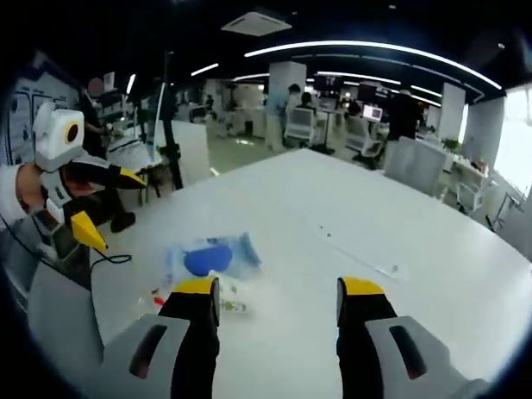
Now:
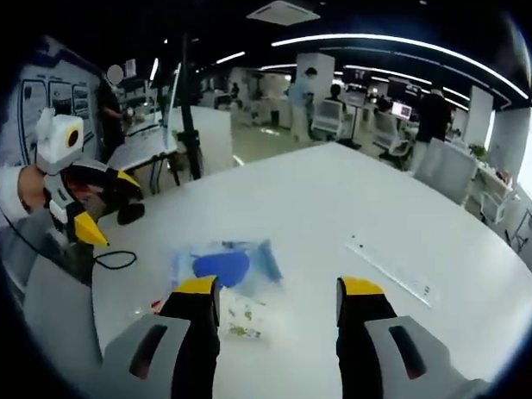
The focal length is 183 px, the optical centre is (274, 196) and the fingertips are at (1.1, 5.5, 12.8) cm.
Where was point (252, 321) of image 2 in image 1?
[237, 295]
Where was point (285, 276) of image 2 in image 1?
[264, 261]
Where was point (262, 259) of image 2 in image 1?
[242, 249]
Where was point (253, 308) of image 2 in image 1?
[238, 286]
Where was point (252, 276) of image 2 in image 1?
[235, 263]
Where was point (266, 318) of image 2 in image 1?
[250, 295]
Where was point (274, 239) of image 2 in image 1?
[252, 232]
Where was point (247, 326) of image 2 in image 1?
[234, 300]
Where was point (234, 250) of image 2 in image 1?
[218, 244]
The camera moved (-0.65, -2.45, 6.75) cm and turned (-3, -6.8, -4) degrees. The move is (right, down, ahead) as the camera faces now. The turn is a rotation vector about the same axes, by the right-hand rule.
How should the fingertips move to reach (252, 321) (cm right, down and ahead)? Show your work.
Match in image 1: (237, 295)
Lens distortion: too large to triangulate
Estimated depth ≈ 19.3 cm
Right of the camera ≈ -2.8 cm
Down from the camera ≈ 16.2 cm
From the fingertips = (right, down, depth) − fingertips = (-2.8, 16.2, 19.3) − (1.1, 5.5, 12.8) = (-3.9, 10.7, 6.5) cm
If I closed now, would that point be between the fingertips? no
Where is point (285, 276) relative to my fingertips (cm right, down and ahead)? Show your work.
Match in image 1: (264, 261)
Lens distortion: too large to triangulate
Estimated depth ≈ 31.4 cm
Right of the camera ≈ 2.1 cm
Down from the camera ≈ 14.9 cm
From the fingertips = (right, down, depth) − fingertips = (2.1, 14.9, 31.4) − (1.1, 5.5, 12.8) = (1.0, 9.4, 18.6) cm
If I closed now, would that point be between the fingertips? no
